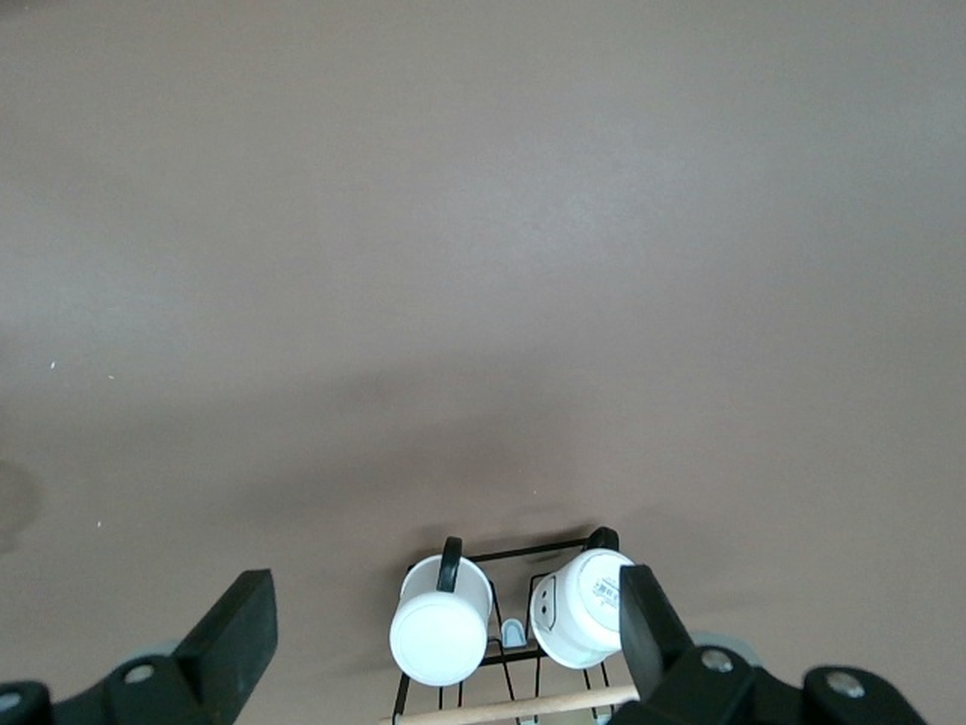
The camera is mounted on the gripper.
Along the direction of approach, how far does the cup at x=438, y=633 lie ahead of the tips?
Roughly 334 millimetres
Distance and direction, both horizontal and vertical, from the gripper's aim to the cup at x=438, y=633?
Left: 29 millimetres, down: 221 millimetres
